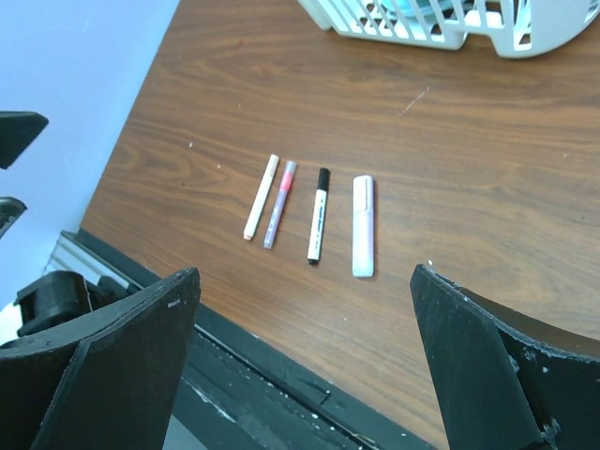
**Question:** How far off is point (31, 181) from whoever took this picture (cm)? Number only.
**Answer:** 67.4

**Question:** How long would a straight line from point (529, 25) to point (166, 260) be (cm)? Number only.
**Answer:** 54.4

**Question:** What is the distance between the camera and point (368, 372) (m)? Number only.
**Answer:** 0.386

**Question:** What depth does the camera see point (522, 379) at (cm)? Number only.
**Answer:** 7.2

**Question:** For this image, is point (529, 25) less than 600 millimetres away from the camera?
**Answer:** yes

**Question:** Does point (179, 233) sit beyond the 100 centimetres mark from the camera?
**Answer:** no

